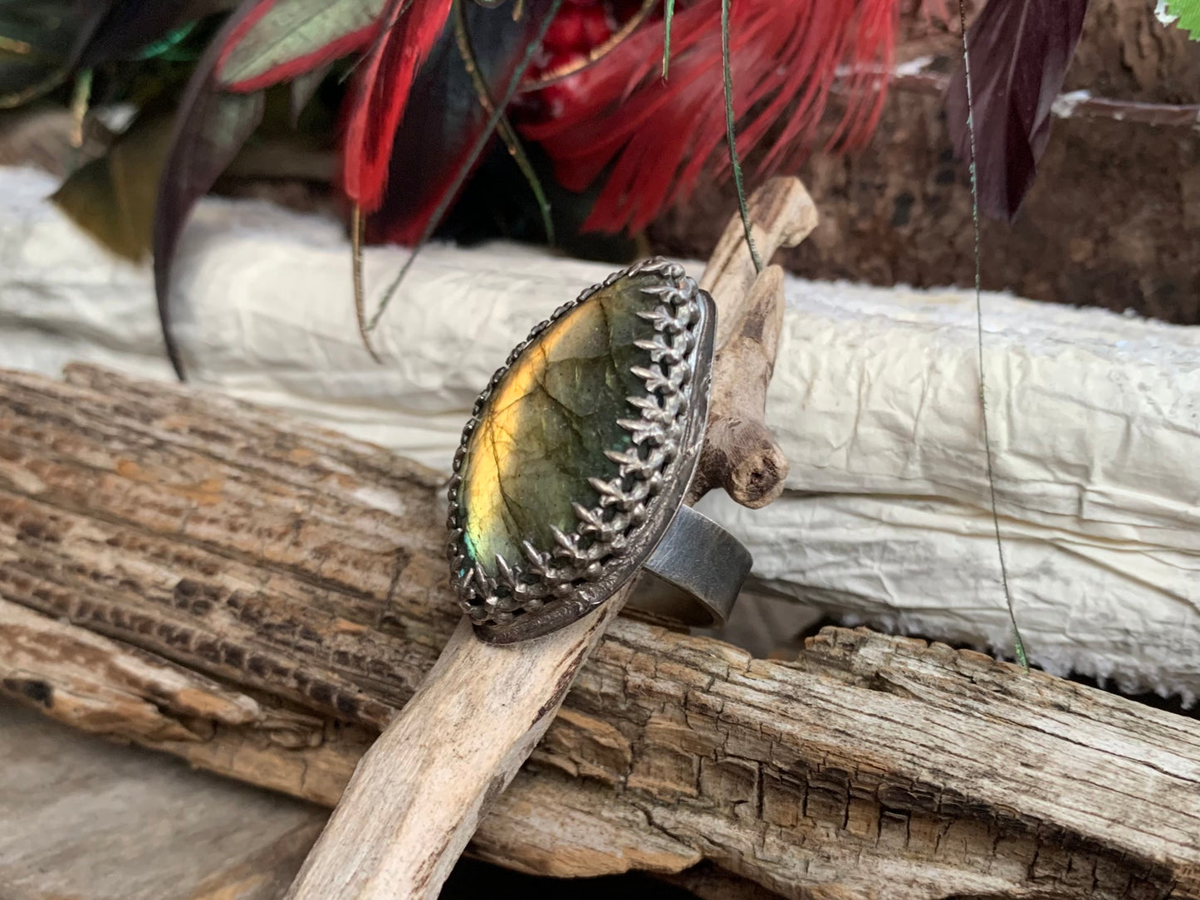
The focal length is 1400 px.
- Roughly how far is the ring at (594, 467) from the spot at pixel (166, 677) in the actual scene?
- 4.7 centimetres
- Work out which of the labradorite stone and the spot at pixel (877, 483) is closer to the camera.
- the labradorite stone
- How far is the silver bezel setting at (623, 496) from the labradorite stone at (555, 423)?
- 0.9 centimetres
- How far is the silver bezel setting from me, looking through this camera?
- 11.2 centimetres
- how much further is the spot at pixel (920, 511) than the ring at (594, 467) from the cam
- 2.4 centimetres
